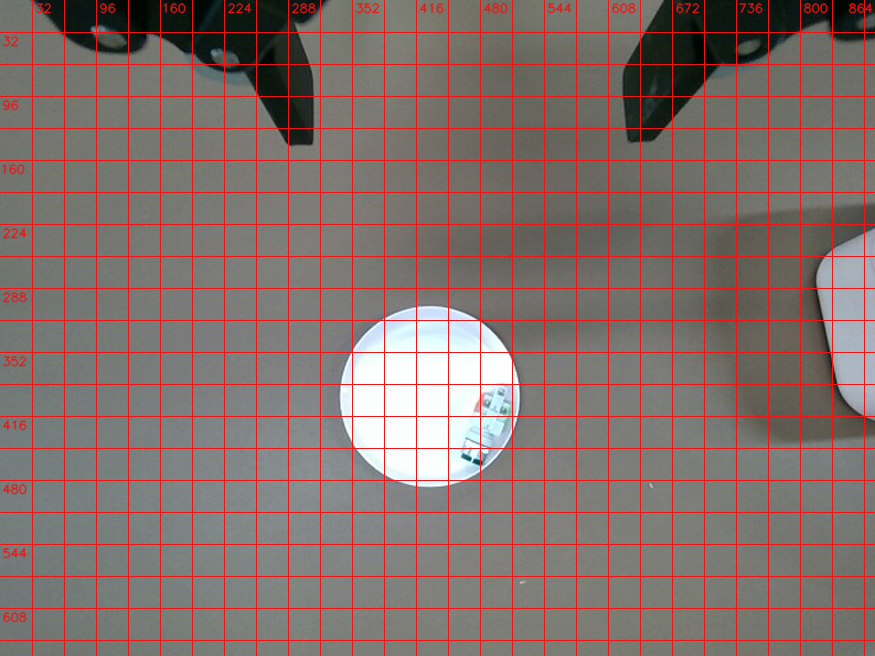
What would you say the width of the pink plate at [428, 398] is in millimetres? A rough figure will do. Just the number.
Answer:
185
